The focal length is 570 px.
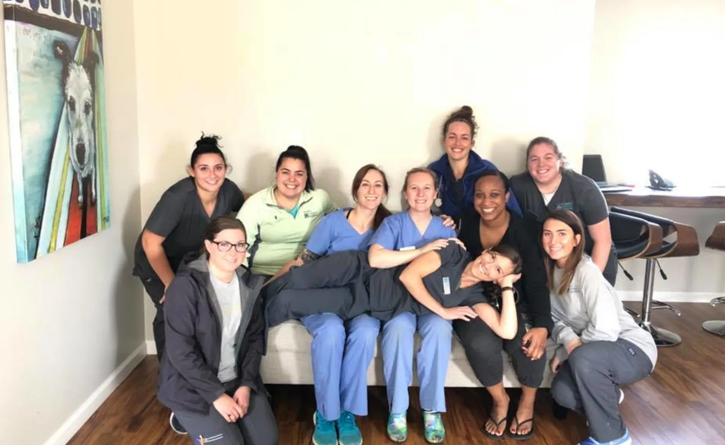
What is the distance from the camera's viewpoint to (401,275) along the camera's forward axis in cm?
251

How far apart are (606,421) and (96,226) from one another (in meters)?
2.34

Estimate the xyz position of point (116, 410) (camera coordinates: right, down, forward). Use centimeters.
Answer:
(-114, 87, 265)

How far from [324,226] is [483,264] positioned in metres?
0.77

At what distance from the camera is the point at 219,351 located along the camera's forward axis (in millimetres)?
2204

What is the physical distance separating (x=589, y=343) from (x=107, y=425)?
2.12 m

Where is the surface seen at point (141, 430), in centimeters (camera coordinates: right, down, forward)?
(-96, 90, 247)

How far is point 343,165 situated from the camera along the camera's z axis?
10.6 ft

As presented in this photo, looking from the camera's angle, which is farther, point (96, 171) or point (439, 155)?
point (439, 155)

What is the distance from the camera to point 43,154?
6.85ft

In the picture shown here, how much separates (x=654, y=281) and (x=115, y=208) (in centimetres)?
351

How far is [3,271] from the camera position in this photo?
1927 mm

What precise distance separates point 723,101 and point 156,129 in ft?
12.9

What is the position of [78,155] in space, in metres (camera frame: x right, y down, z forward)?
(-1.16, -0.28, 2.34)

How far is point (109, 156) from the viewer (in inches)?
108

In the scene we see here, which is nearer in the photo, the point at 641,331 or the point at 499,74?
the point at 641,331

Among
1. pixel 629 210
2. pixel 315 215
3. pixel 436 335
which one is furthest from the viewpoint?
pixel 629 210

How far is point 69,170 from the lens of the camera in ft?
7.44

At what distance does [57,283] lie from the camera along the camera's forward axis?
90.0 inches

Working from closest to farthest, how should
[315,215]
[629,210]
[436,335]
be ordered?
[436,335], [315,215], [629,210]

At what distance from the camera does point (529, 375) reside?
2474mm

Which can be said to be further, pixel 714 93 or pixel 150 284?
pixel 714 93

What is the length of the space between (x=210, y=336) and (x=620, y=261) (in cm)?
340
